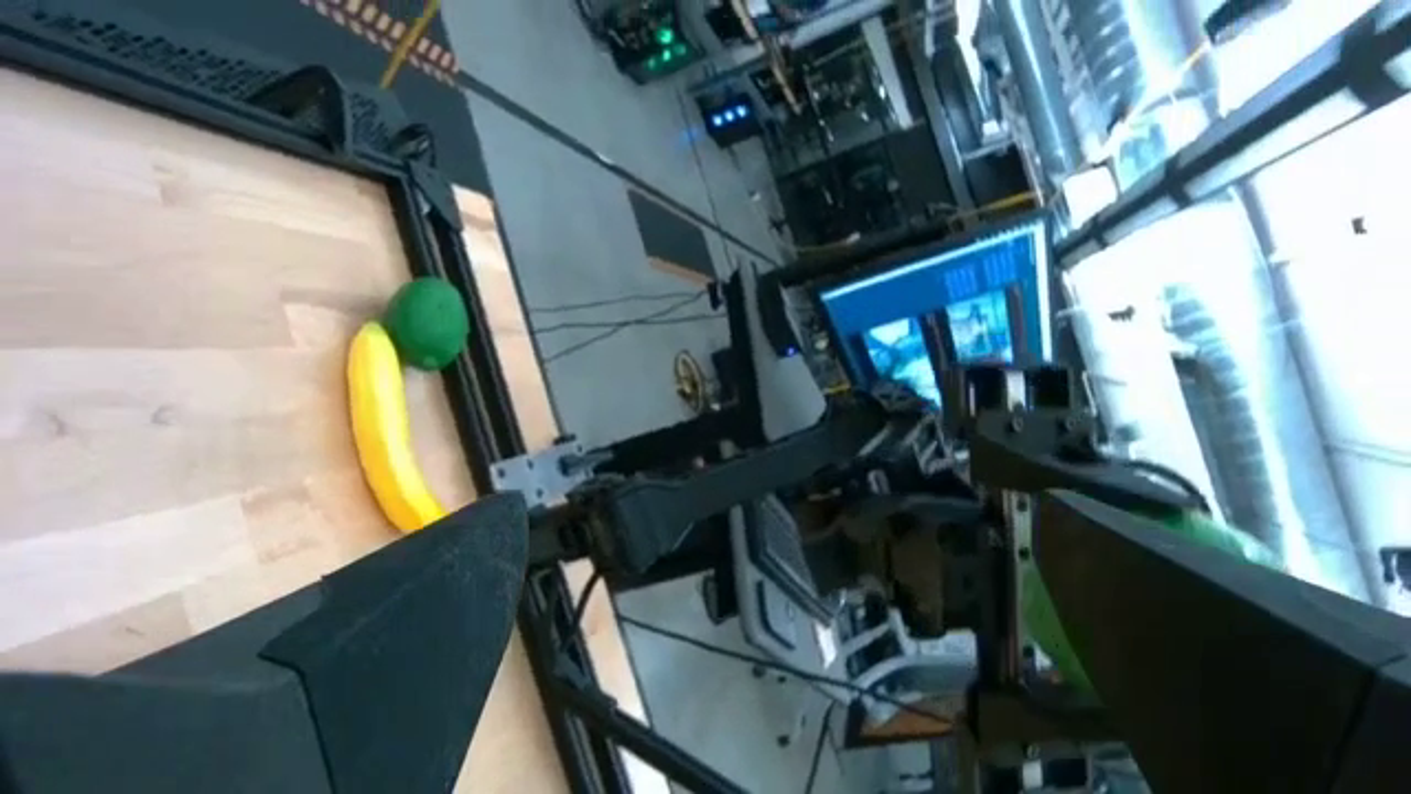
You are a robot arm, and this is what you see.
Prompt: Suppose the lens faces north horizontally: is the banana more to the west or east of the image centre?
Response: west

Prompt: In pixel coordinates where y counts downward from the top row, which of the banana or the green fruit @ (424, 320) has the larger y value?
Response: the banana

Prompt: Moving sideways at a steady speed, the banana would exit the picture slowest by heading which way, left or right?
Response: right

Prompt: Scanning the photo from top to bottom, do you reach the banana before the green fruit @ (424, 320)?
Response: no

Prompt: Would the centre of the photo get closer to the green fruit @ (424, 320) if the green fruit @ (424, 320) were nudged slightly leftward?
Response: no

